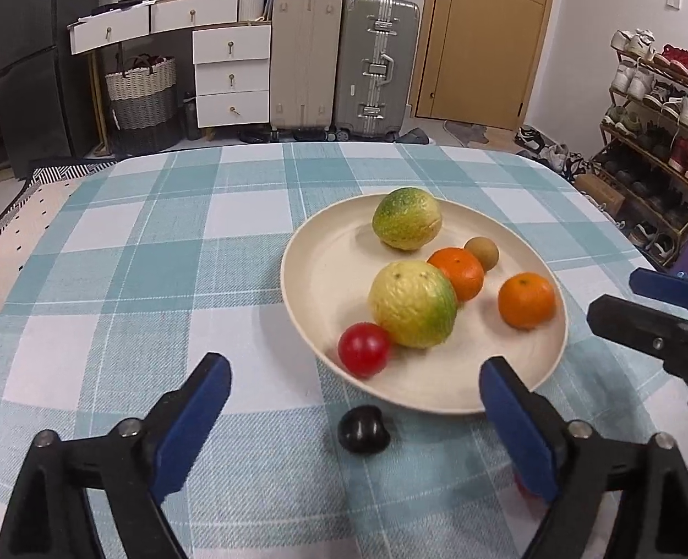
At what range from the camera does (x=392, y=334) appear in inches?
7.57

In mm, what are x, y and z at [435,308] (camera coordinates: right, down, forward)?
(51, 16, 186)

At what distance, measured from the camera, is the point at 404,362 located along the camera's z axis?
0.204 metres

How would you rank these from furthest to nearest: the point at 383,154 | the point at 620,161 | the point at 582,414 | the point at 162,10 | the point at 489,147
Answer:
the point at 489,147 > the point at 620,161 > the point at 162,10 > the point at 383,154 > the point at 582,414

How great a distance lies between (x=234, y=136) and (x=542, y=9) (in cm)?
231.7

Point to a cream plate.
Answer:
(320, 272)

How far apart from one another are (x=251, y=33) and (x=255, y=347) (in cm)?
152.0

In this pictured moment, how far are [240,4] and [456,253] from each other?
153.7 centimetres

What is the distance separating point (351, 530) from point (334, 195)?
29.8 centimetres

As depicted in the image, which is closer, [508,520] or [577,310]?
[508,520]

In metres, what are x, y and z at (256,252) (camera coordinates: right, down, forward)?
(-0.071, -0.022, 0.268)

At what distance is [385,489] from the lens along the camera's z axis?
0.491ft

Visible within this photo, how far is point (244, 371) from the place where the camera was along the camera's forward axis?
0.630 ft

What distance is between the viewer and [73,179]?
4.083 feet

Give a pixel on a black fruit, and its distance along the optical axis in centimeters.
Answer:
(364, 428), 15.6 centimeters

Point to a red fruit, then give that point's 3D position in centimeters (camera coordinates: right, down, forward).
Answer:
(364, 350), at (1.1, 3.7, 17.7)

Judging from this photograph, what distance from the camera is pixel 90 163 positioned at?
1.331 metres

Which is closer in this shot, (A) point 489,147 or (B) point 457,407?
(B) point 457,407

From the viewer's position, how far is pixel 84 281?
0.716 ft

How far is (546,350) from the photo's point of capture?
0.202m
